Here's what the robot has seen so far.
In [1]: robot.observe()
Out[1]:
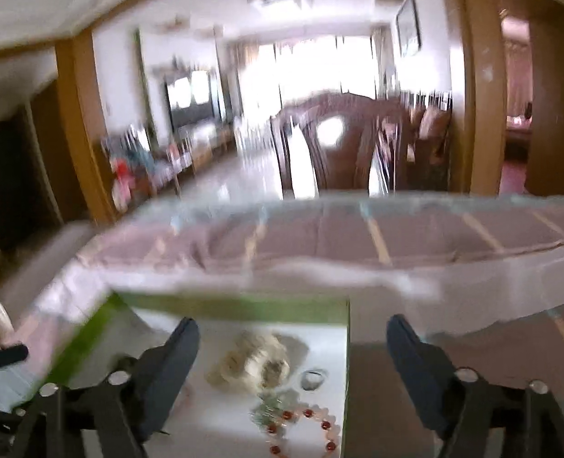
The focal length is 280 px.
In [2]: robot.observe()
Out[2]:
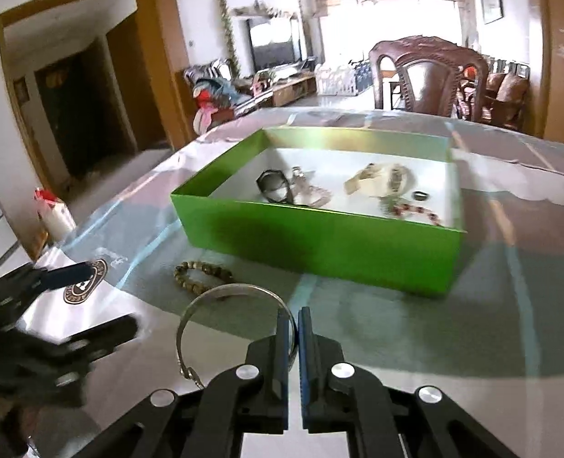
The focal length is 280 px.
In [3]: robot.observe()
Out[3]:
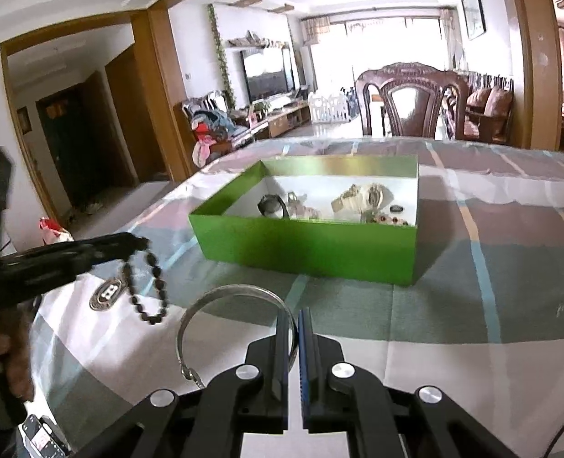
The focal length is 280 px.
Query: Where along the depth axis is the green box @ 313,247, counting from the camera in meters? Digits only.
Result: 0.29
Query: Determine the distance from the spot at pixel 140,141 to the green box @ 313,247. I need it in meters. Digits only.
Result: 4.10
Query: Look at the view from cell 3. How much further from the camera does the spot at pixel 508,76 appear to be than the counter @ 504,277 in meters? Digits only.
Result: 1.54
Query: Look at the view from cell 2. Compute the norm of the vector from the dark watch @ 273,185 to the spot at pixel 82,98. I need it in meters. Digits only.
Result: 4.83
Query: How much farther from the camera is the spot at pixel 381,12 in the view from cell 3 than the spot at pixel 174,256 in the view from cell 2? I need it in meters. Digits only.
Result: 3.88
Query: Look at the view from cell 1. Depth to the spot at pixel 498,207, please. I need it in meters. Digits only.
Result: 0.45
